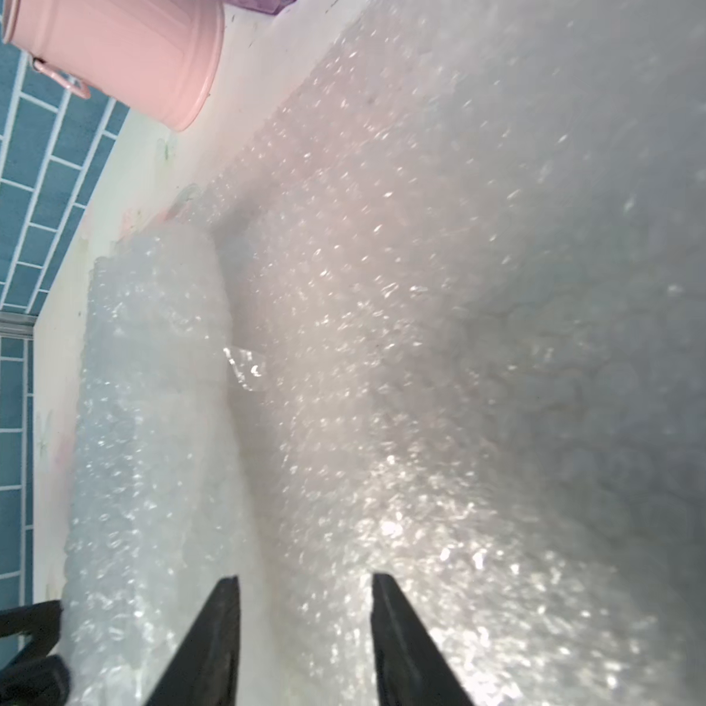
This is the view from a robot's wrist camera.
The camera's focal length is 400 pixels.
Can you tell me the distance from the gripper's fingers to the bubble wrap sheet near 532,224, in millimetres?
Answer:
About 120mm
